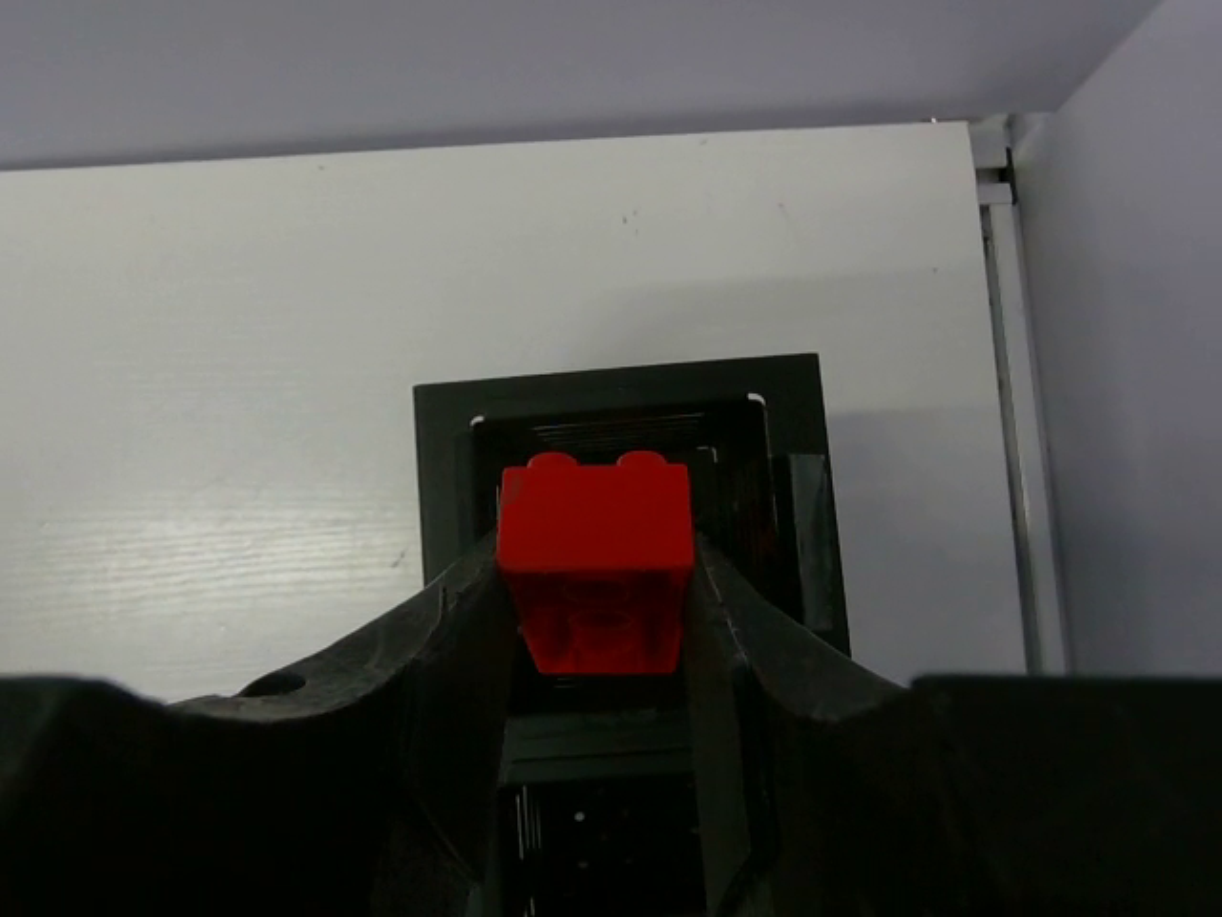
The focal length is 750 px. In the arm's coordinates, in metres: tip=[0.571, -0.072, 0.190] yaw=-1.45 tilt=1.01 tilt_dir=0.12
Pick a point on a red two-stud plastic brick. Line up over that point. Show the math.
Red two-stud plastic brick: pixel (596, 537)
Spot straight below the gripper: (599, 547)
Error right in the image ≈ 0.001 m
Error up in the image ≈ 0.001 m
Image right, in the arm's axes = (cos(yaw), sin(yaw)) = (cos(-1.45), sin(-1.45)) = (0.121, -0.993)
Image up, in the arm's axes = (-sin(yaw), cos(yaw)) = (0.993, 0.121)
Move = error right × image right + error up × image up = 0.001 × (0.121, -0.993) + 0.001 × (0.993, 0.121) = (0.001, -0.001) m
Target = tip + move = (0.571, -0.072) + (0.001, -0.001) = (0.572, -0.073) m
Length of the move = √(0.001² + (-0.001)²) = 0.001 m
Lined up already (within 0.02 m)? 0.001 < 0.02, so yes
